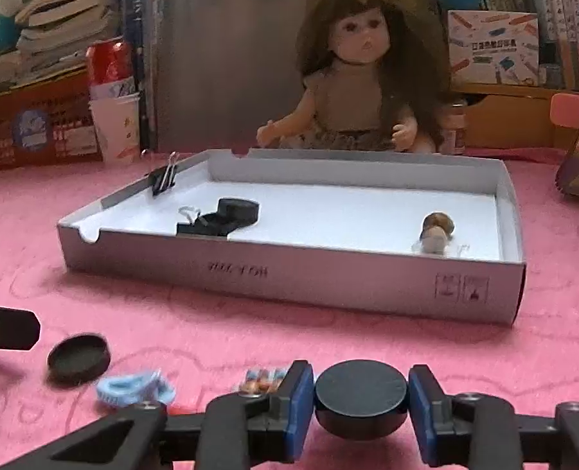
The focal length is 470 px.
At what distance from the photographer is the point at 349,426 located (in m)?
0.127

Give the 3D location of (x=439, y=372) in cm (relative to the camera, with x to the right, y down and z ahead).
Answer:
(6.5, 6.1, 19.8)

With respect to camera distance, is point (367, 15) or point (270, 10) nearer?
point (367, 15)

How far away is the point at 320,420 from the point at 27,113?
820mm

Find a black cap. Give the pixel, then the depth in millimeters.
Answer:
(80, 357), 219 millimeters

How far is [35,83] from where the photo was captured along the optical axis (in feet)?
2.265

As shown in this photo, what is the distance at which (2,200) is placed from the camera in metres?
0.560

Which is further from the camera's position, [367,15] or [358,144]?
[358,144]

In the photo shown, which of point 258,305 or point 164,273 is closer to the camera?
point 258,305

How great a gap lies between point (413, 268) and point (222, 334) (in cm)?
10.2

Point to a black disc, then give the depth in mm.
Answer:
[361,395], 132 mm

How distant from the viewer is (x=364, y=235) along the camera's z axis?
342 millimetres

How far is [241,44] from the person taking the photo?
2.087 feet

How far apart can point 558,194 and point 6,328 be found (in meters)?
0.455

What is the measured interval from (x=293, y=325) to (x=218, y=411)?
0.512 feet

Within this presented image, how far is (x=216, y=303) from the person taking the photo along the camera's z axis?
0.888ft

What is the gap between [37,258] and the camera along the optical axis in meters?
0.354

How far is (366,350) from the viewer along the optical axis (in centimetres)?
21.9

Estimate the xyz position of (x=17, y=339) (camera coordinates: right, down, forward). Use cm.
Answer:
(-13.0, 4.7, 19.7)
